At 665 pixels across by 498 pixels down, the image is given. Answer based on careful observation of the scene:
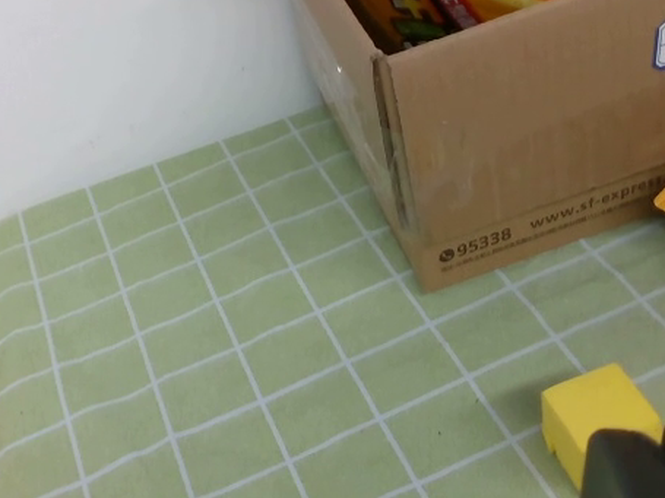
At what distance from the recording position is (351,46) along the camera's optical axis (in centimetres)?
43.3

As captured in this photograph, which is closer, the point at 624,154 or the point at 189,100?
the point at 624,154

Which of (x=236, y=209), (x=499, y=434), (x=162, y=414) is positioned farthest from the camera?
(x=236, y=209)

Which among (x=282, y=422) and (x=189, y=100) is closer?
(x=282, y=422)

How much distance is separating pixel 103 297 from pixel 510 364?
25.8 centimetres

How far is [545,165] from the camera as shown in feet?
1.493

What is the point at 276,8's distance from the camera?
24.51 inches

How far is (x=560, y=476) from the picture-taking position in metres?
0.407

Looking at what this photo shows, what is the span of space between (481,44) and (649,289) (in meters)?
0.173

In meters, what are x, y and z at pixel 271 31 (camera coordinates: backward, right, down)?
(-0.631, -0.044, -0.155)

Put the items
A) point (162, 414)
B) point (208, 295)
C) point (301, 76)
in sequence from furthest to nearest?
point (301, 76), point (208, 295), point (162, 414)

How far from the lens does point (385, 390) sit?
46.0 centimetres

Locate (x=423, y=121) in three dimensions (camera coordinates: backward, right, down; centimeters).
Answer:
(-41.1, 4.2, -5.9)

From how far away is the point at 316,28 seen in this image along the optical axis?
538mm

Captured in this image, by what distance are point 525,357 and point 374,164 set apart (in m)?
0.133

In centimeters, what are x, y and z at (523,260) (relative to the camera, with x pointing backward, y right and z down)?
(-50.7, 10.9, 0.7)

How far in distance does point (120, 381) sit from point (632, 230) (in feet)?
0.996

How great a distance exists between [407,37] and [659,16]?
0.493ft

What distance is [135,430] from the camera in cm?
47.0

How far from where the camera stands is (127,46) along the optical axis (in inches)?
23.82

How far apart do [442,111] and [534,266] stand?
5.33 inches

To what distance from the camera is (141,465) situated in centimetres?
45.3

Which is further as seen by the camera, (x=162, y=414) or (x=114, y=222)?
(x=114, y=222)
